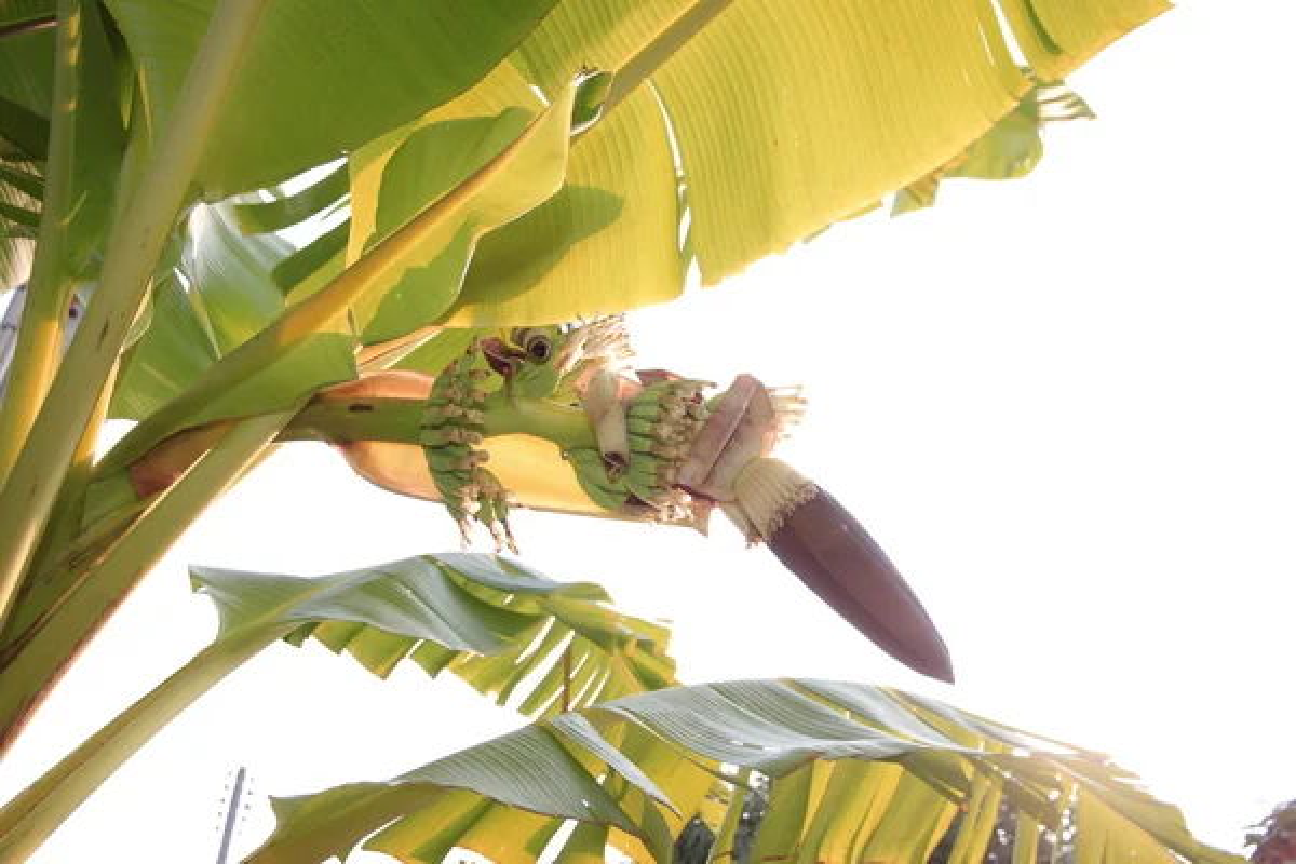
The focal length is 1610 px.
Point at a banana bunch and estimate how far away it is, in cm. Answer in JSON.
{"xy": [463, 452], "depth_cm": 184.6}
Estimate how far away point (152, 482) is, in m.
1.94
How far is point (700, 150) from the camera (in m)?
2.29
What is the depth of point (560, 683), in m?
2.77
